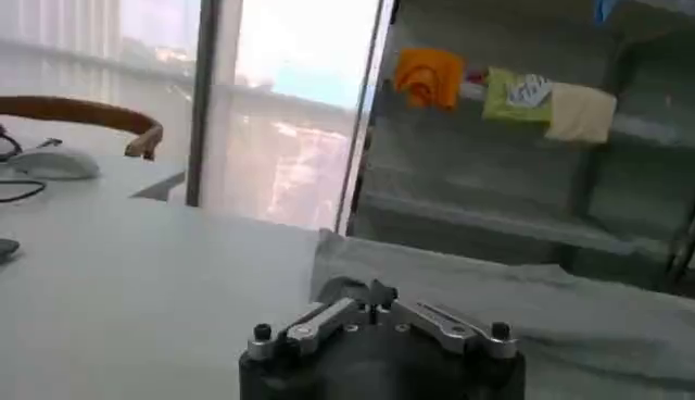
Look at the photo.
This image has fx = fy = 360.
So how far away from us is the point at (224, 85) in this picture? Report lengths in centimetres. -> 156.9 centimetres
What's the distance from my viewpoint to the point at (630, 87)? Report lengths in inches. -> 51.8 inches
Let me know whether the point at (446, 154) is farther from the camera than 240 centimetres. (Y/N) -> N
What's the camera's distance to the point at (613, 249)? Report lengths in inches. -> 44.4 inches
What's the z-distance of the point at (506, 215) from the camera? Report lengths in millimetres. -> 1148 millimetres
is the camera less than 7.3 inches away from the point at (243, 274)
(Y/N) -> N
